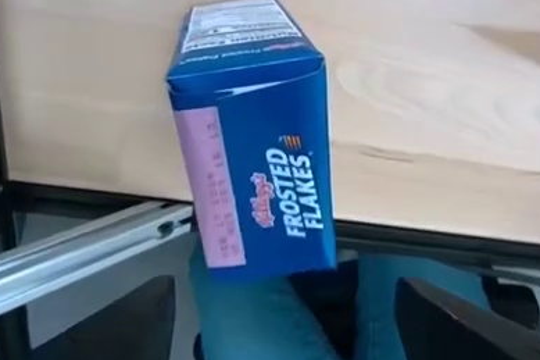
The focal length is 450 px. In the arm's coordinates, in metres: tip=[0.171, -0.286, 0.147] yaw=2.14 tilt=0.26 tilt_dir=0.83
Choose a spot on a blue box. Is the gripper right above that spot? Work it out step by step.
Blue box: at (245, 75)
Where the gripper would land: (274, 214)
Error right in the picture ≈ -0.009 m
Error up in the picture ≈ 0.042 m
Picture right, in the arm's axes = (cos(yaw), sin(yaw)) = (cos(2.14), sin(2.14)) = (-0.539, 0.842)
Picture up, in the arm's axes = (-sin(yaw), cos(yaw)) = (-0.842, -0.539)
Move = error right × picture right + error up × picture up = -0.009 × (-0.539, 0.842) + 0.042 × (-0.842, -0.539) = (-0.031, -0.030) m
Target = tip + move = (0.171, -0.286) + (-0.031, -0.030) = (0.140, -0.316) m
Length of the move = √((-0.031)² + (-0.030)²) = 0.043 m
Lined up (within 0.02 m)? 0.043 ≥ 0.02, so no
